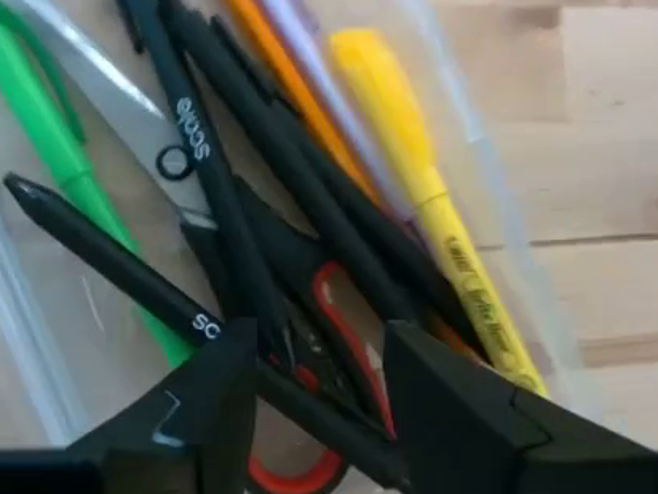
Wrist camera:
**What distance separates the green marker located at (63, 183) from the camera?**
Around 5.6 in

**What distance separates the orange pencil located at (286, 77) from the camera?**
Around 6.5 in

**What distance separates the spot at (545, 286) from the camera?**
Around 7.5 in

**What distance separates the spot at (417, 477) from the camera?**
Around 3.5 in

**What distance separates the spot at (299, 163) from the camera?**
Around 6.0 in

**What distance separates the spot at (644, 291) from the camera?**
Around 7.9 in

